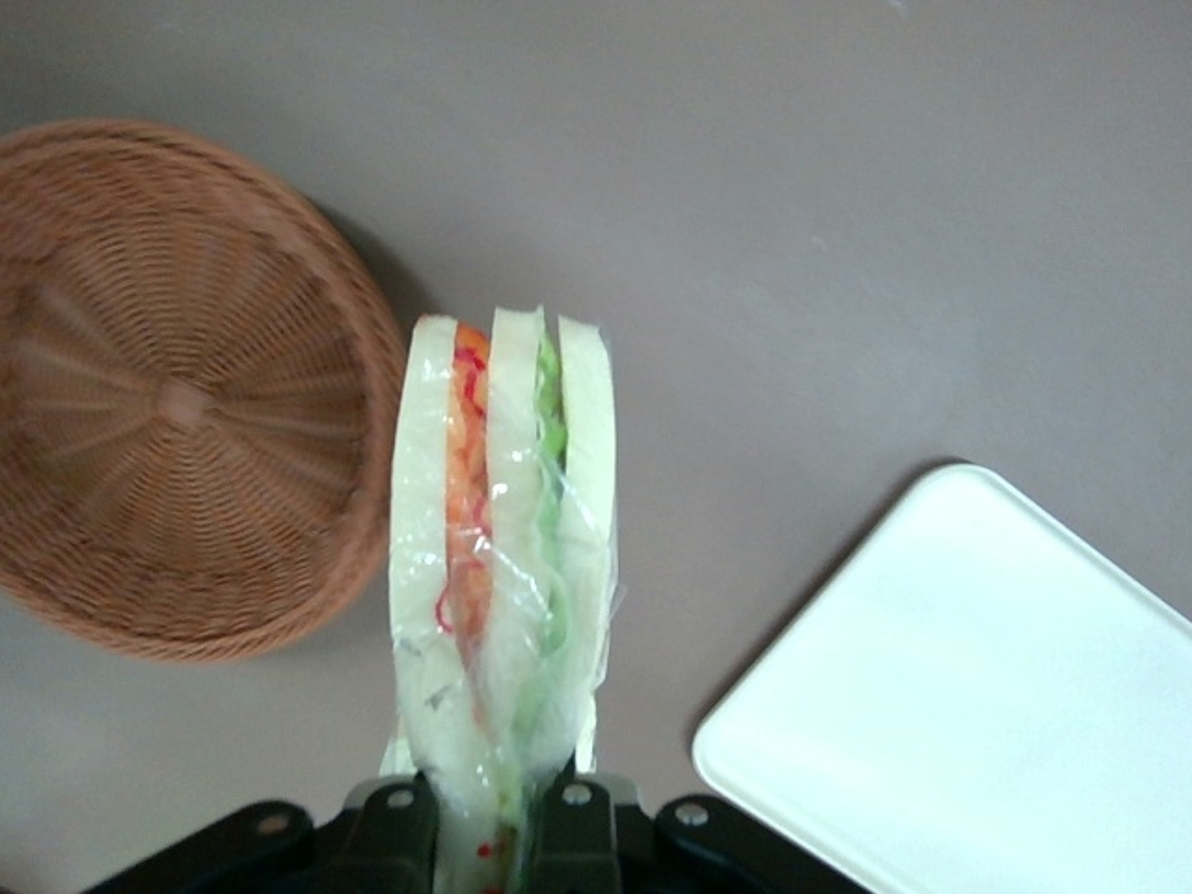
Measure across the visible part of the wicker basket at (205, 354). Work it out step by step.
Actual span ≈ 27.8 cm
Edges: (202, 142), (202, 660)
Apparent span = 660 - 142 = 518 px
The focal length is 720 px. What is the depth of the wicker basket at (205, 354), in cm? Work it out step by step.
Depth = focal length × actual span / apparent span = 720 × 27.8 / 518 = 38.6 cm
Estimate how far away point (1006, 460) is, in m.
0.419
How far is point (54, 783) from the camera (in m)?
0.511
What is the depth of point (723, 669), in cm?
46.3
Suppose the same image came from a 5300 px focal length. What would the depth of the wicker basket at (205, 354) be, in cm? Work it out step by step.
Depth = focal length × actual span / apparent span = 5300 × 27.8 / 518 = 284.4 cm
